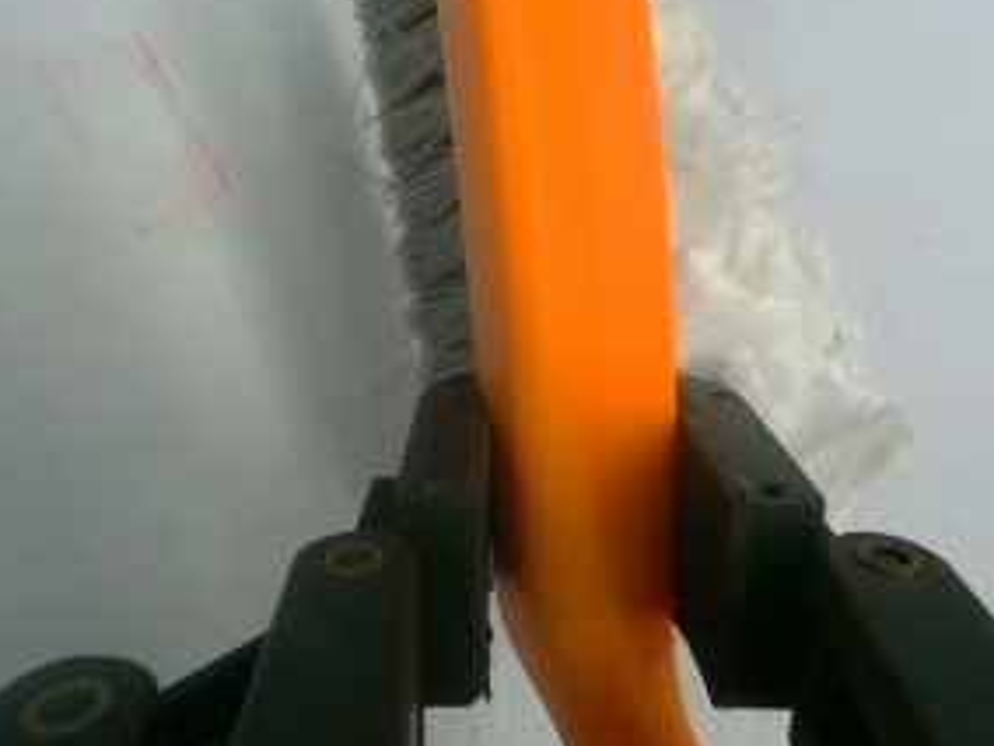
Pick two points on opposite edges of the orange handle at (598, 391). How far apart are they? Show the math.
Physical size: about 2.3 cm
Opposite edges: (486, 403), (674, 384)
Size in pixels = sqrt((674 - 486)^2 + (403 - 384)^2) = 189 px
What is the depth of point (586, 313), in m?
0.086
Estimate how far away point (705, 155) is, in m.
0.200
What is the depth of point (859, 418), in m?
0.204
